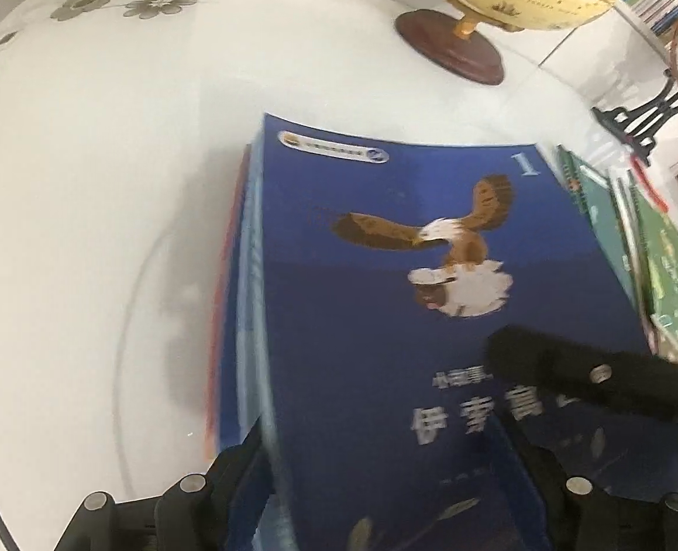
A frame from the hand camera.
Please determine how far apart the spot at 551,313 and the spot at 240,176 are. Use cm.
16.4
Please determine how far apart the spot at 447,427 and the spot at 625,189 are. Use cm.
39.1
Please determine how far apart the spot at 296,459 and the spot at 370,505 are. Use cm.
2.4
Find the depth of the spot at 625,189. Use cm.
31.1
